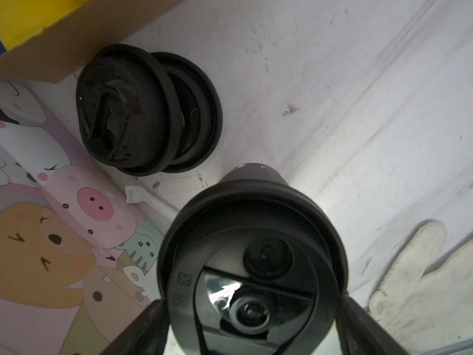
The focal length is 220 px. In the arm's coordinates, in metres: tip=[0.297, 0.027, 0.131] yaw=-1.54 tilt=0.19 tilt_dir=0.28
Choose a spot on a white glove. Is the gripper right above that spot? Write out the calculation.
White glove: pixel (438, 309)
Where the gripper would land: (247, 309)
Gap right in the image ≈ 0.198 m
Gap up in the image ≈ -0.107 m
Image right, in the arm's axes = (cos(yaw), sin(yaw)) = (cos(-1.54), sin(-1.54)) = (0.031, -1.000)
Image up, in the arm's axes = (-sin(yaw), cos(yaw)) = (1.000, 0.031)
Move = gap right · image right + gap up · image up = 0.198 · (0.031, -1.000) + (-0.107) · (1.000, 0.031) = (-0.101, -0.201) m
New position = tip + move = (0.297, 0.027) + (-0.101, -0.201) = (0.196, -0.174) m
Length of the move = √((-0.101)² + (-0.201)²) = 0.225 m
Lined up (within 0.02 m)? 0.225 ≥ 0.02, so no
